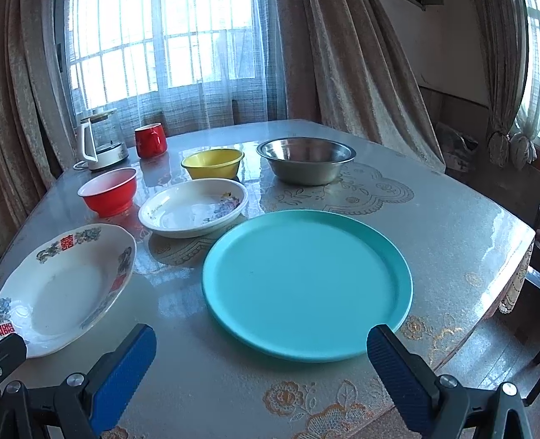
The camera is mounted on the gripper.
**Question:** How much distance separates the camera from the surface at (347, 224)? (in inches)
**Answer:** 12.2 in

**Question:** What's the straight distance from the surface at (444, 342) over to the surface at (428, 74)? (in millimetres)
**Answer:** 2379 mm

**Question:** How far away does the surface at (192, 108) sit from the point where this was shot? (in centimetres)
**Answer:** 107.7 cm

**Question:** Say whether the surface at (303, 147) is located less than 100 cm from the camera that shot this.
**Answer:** yes

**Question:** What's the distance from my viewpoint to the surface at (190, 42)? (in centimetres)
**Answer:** 104.2 cm

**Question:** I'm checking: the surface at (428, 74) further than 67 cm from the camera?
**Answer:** yes

